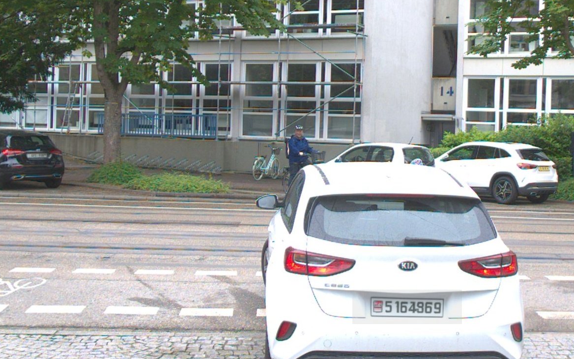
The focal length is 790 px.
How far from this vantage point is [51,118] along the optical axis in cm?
3570

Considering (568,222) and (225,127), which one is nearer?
(568,222)

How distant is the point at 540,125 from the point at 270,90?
11.6 m

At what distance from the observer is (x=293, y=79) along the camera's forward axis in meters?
35.5

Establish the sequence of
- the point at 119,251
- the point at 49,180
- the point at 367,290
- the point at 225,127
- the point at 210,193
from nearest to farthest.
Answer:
the point at 367,290, the point at 119,251, the point at 210,193, the point at 49,180, the point at 225,127

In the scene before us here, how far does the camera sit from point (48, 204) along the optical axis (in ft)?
55.7

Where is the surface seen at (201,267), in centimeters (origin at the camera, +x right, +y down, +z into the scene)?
(-102, 101, 977)

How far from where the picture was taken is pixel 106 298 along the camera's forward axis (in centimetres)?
822

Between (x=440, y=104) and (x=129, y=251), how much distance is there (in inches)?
1061

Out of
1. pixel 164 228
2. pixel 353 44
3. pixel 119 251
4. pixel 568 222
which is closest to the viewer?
pixel 119 251

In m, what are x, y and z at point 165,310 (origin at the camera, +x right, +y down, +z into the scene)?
(-1.16, 1.19, 7.79)

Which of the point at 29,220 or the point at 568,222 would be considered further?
the point at 568,222

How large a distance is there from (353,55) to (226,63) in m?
5.45

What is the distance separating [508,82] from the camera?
3361 centimetres

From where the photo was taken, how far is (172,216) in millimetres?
14977

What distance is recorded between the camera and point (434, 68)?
3967cm

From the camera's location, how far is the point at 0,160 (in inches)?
794

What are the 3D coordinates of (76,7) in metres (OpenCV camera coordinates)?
(-6.45, -5.05, 24.58)

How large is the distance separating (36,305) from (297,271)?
383 cm

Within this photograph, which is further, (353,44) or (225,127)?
(225,127)

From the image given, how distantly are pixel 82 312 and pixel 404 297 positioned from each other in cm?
379

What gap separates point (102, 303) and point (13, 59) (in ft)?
61.1

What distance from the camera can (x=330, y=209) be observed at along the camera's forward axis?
207 inches
